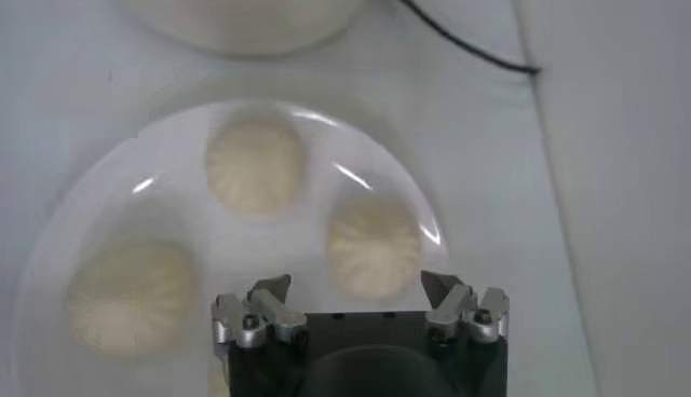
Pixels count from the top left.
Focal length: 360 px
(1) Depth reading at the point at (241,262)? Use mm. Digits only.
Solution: 290
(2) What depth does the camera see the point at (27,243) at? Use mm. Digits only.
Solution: 265
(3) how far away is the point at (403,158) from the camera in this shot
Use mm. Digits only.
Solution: 350
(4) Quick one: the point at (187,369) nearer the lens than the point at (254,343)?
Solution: No
